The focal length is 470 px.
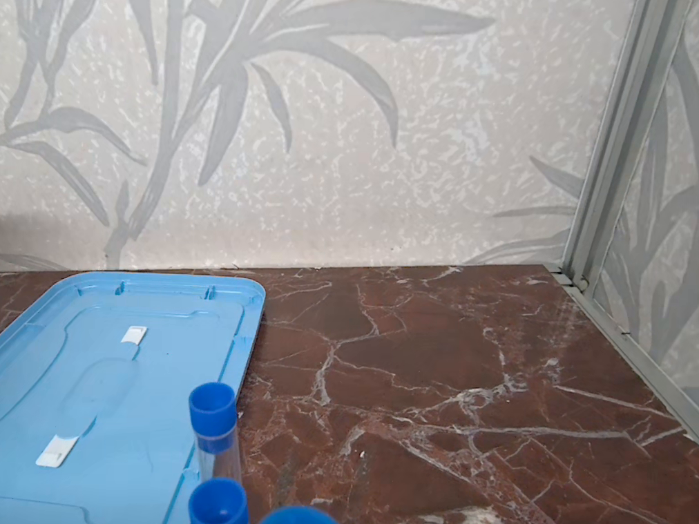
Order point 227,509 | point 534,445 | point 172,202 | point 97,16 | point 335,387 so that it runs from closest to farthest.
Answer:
1. point 227,509
2. point 534,445
3. point 335,387
4. point 97,16
5. point 172,202

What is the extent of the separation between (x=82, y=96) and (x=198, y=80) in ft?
0.448

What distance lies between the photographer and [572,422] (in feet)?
1.250

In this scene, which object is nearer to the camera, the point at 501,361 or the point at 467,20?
the point at 501,361

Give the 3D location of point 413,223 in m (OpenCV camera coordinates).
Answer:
(0.076, -0.043, 0.620)

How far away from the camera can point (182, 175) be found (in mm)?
566

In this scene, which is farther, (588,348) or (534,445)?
(588,348)

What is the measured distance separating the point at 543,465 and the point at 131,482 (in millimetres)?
290

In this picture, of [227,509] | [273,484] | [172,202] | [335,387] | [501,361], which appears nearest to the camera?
[227,509]

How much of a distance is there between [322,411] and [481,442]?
0.121 meters

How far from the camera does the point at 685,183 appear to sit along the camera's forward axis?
50.8 centimetres

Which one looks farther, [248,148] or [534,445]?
[248,148]

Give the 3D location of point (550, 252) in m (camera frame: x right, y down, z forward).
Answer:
(0.253, -0.007, 0.651)

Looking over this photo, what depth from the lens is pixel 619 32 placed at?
0.553 m

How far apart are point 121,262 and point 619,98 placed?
2.018 ft

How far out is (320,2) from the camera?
1.675 ft

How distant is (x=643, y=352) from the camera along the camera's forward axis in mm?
545

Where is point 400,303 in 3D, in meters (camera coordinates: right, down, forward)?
(0.051, 0.045, 0.518)

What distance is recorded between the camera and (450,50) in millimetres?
543

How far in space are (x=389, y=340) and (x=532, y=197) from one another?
282 mm

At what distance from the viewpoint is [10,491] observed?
0.920 feet

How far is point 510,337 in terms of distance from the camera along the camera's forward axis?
18.65 inches

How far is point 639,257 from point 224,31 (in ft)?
1.665
